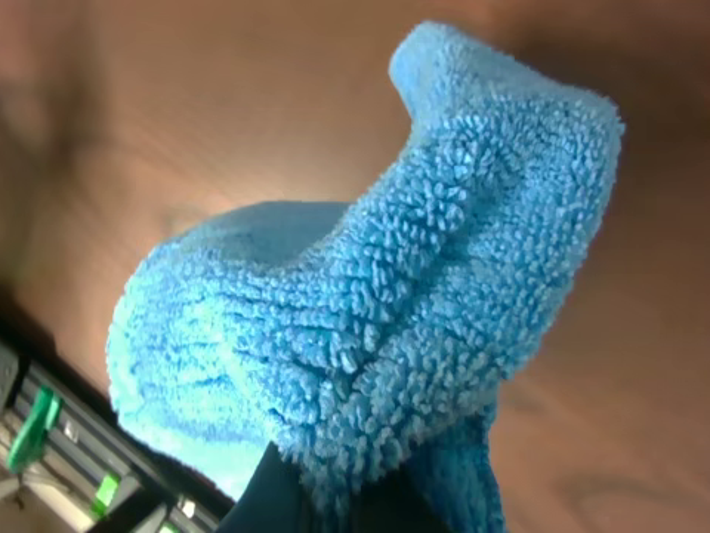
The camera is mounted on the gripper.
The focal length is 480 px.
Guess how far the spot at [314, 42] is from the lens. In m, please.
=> approximately 0.313 m
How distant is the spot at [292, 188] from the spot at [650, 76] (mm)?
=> approximately 217 mm
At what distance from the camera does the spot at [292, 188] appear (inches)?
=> approximately 12.9 in
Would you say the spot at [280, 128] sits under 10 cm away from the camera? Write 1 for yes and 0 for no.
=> 0
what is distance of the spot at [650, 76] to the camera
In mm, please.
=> approximately 270 mm
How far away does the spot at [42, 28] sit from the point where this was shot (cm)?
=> approximately 36.7 cm
